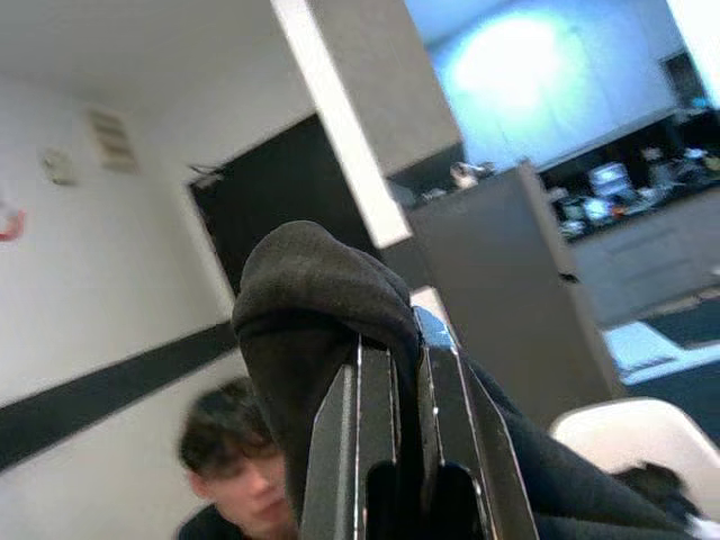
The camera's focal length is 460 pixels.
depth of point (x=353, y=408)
7.4 cm

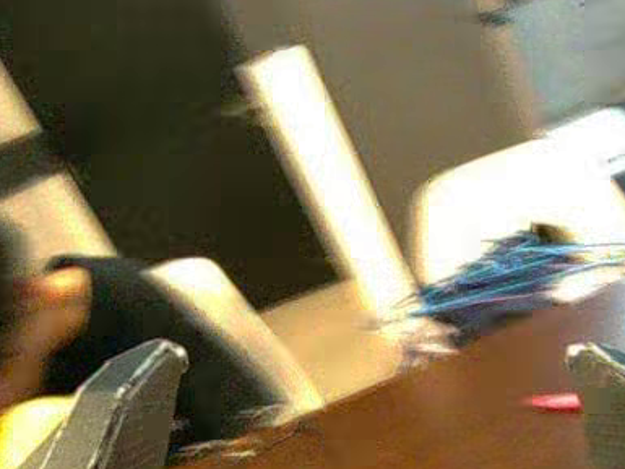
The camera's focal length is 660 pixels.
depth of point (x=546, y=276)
92.7 cm

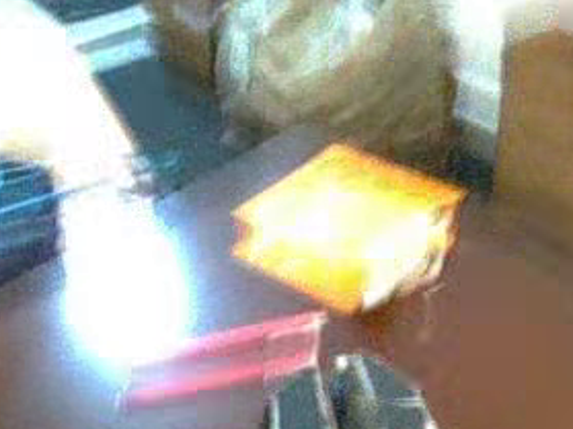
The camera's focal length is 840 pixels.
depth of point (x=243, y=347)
56.2 cm

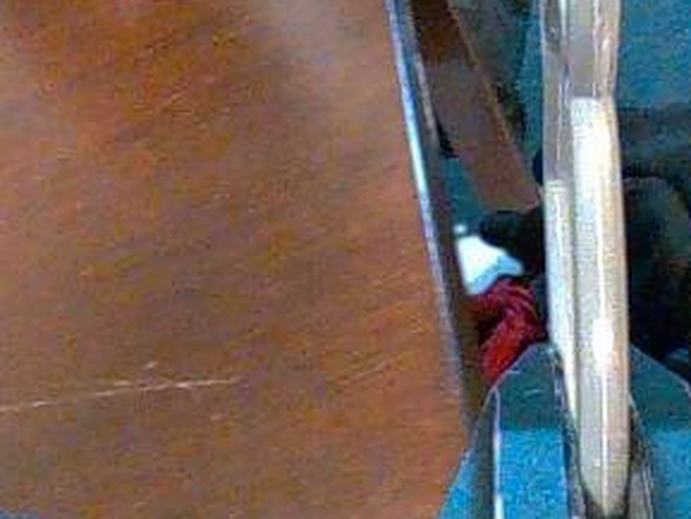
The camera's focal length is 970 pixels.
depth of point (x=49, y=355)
25.8 cm

